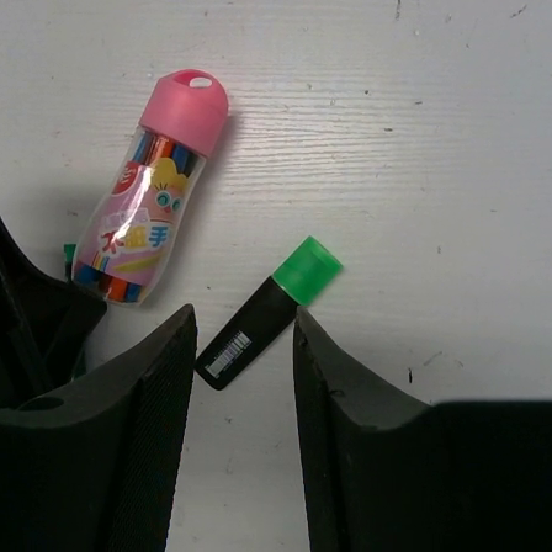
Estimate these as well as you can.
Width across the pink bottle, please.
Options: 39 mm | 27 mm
39 mm
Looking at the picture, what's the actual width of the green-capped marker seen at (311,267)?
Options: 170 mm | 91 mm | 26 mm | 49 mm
26 mm
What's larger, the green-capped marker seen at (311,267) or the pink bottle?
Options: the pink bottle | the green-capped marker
the pink bottle
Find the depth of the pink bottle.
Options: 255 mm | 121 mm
255 mm
